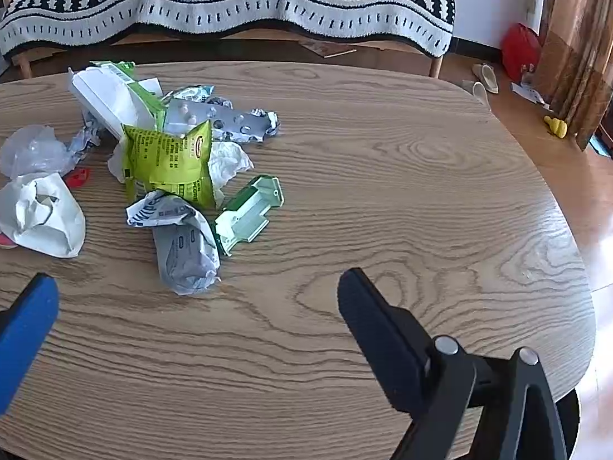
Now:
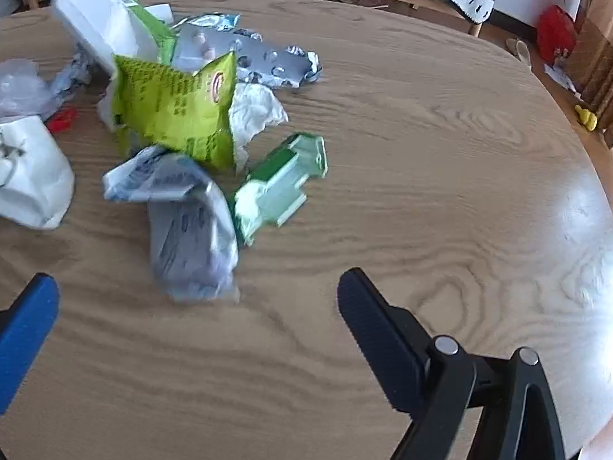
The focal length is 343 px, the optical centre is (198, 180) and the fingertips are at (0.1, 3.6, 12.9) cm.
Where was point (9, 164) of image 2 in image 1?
[48, 208]
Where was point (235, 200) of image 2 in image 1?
[215, 223]
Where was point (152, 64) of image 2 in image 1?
[152, 131]
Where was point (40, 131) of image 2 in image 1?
[61, 183]
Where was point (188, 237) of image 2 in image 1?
[184, 251]
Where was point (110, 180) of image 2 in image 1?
[128, 213]
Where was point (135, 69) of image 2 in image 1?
[139, 135]
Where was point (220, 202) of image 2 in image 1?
[205, 225]
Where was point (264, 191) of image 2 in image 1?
[237, 220]
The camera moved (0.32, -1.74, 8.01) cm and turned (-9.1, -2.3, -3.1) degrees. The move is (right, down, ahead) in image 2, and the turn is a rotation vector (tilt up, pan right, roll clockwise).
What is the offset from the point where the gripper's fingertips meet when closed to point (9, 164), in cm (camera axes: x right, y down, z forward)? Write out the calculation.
In image 1: (48, 208)
Lens distortion: too large to triangulate
Depth ≈ 17.9 cm
Right of the camera ≈ -11.1 cm
Down from the camera ≈ -0.9 cm
Offset = (right, down, depth) - fingertips = (-11.1, -0.9, 17.9) - (0.1, 3.6, 12.9) = (-11.2, -4.5, 5.0) cm
Is that point where the fingertips would close? no
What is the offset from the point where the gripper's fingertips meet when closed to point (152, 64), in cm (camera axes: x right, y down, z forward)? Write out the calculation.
In image 1: (152, 131)
Lens distortion: too large to triangulate
Depth ≈ 20.3 cm
Right of the camera ≈ -2.8 cm
Down from the camera ≈ -7.2 cm
Offset = (right, down, depth) - fingertips = (-2.8, -7.2, 20.3) - (0.1, 3.6, 12.9) = (-2.9, -10.8, 7.4) cm
Is that point where the fingertips would close? no
